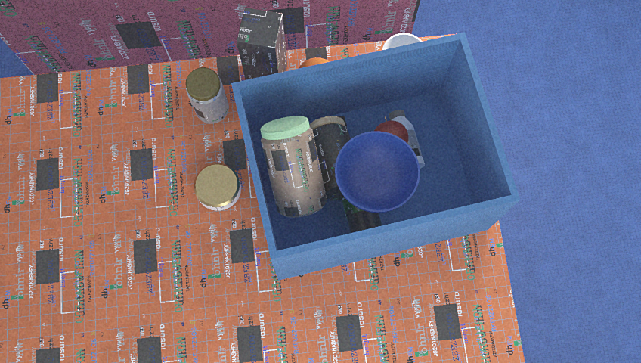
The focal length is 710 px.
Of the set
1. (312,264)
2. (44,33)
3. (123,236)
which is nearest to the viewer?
(312,264)

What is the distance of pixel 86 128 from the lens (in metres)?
1.373

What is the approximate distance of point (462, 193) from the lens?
4.387ft

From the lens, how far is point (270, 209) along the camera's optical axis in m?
1.327

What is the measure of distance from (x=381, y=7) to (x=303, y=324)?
984 millimetres

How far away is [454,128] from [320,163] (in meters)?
0.289

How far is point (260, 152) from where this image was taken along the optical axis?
4.456 ft

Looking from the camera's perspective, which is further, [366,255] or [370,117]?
[370,117]

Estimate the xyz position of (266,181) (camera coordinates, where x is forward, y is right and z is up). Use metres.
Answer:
(1.342, -0.102, -0.001)

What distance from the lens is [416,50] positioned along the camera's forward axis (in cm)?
118.8

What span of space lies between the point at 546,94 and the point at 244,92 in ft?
4.745

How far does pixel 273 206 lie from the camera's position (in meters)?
1.328

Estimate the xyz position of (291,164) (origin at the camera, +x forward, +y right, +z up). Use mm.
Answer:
(1131, -46, 27)

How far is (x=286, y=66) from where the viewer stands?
1.396 metres

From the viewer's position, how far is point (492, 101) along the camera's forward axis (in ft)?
7.619

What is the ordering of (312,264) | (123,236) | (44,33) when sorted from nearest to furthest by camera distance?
(312,264) < (123,236) < (44,33)

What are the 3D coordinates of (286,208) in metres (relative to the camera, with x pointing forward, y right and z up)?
(1.164, -0.057, -0.044)

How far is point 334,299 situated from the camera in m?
1.284

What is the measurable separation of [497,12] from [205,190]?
1.497 m

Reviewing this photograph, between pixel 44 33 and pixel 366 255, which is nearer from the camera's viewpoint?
pixel 366 255

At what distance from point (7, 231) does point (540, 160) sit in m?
1.606

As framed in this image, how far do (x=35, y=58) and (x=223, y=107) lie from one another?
0.902 meters

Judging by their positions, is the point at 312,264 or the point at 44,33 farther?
the point at 44,33
